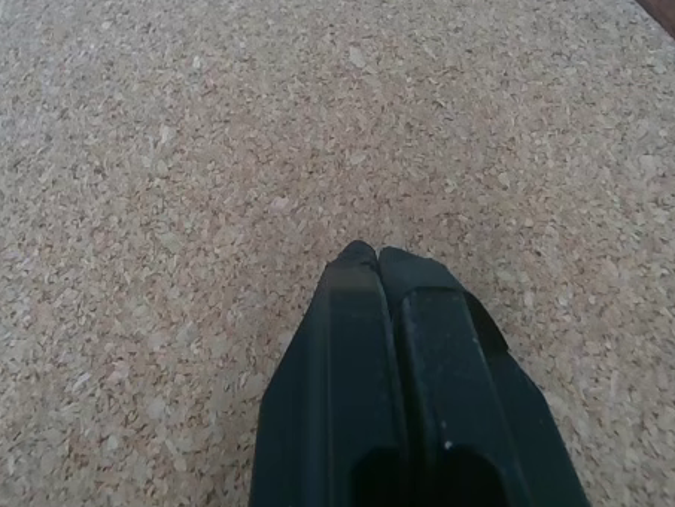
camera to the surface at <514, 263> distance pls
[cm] 10.5 cm.
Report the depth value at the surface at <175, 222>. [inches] 4.6 in.
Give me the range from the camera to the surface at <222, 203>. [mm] 119 mm.
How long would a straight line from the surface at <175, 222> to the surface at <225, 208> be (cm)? 1.1 cm.
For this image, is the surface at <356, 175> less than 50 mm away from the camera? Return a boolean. False
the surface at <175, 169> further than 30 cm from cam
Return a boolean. False
